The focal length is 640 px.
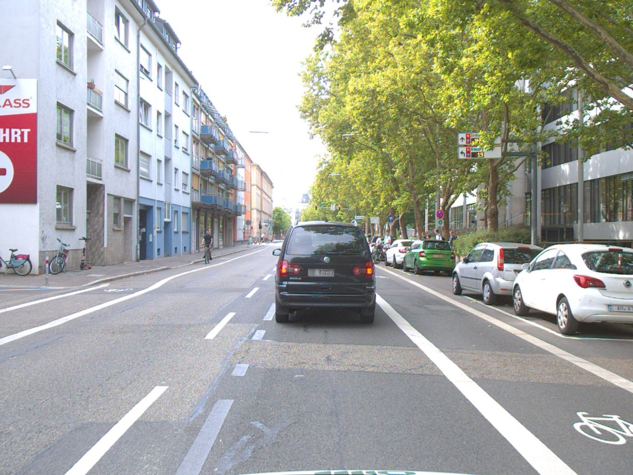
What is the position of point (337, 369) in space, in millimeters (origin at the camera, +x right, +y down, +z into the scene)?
(245, 1447, 7381)

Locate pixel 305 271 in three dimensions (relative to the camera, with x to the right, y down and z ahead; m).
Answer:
(-0.17, 0.52, 10.19)

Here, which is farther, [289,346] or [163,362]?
[289,346]

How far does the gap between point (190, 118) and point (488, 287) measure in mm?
37504

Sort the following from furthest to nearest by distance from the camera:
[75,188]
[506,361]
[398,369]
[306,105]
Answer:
1. [306,105]
2. [75,188]
3. [506,361]
4. [398,369]

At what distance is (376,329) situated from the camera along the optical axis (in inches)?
413

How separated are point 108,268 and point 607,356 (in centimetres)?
2167

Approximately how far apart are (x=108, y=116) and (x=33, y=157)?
769 centimetres

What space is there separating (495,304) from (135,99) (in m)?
24.5

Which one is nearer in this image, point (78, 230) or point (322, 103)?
point (78, 230)

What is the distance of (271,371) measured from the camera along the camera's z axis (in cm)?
721

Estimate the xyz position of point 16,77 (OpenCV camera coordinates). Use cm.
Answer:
(-999, -506, 2147)

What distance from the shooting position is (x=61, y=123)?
24044 mm

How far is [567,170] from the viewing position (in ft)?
171

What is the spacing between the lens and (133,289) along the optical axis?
1757 cm

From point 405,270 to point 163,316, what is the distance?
18519mm

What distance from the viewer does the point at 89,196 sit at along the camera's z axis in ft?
94.2

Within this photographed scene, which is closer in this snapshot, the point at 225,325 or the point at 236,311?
the point at 225,325

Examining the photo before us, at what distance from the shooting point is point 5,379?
22.3 ft

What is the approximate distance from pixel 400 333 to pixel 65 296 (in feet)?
31.5

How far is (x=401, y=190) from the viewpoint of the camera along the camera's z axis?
58589mm

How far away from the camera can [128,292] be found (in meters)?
17.0

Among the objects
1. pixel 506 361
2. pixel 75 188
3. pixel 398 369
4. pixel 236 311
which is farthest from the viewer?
pixel 75 188
